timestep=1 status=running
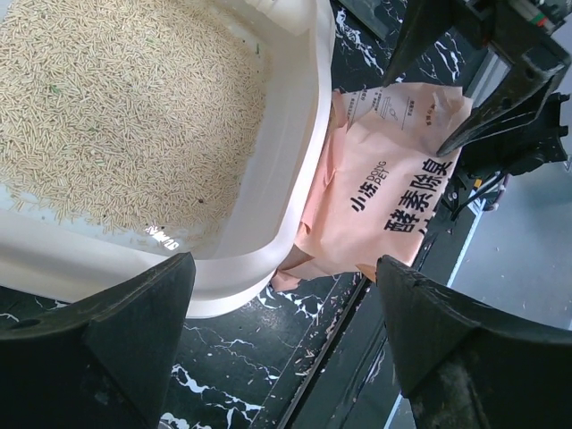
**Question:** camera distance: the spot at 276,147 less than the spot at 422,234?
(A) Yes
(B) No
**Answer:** B

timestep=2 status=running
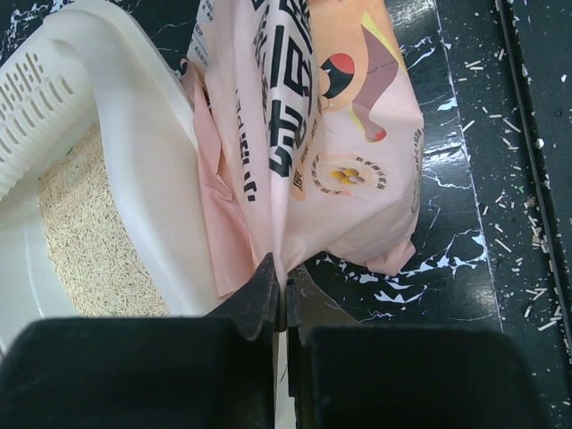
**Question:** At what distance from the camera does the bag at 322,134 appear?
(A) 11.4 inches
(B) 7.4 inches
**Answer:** B

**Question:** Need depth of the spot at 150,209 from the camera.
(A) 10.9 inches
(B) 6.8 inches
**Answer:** B

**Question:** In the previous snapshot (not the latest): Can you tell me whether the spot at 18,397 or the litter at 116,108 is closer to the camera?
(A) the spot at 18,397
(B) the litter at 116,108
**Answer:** A

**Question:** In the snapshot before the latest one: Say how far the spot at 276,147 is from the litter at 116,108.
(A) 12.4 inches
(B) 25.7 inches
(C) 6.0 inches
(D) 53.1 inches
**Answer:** C

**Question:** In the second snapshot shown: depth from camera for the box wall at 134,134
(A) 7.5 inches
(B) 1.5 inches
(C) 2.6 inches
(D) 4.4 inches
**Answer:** A

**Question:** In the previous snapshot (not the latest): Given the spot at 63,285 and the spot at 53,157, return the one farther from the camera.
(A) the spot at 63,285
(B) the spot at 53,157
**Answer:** B

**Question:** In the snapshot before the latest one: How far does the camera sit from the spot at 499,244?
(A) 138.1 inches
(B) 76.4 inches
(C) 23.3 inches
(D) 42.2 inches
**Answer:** C

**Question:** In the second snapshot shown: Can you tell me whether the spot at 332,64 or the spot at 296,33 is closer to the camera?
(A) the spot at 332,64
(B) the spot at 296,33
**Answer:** B

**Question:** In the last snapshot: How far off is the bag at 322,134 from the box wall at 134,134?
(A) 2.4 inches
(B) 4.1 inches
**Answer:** B

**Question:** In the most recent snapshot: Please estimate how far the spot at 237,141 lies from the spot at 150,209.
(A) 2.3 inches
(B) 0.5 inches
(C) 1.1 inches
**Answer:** A

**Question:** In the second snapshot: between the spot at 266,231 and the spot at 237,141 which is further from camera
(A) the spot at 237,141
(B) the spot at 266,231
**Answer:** A

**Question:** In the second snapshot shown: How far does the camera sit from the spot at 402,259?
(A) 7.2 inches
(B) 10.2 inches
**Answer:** B

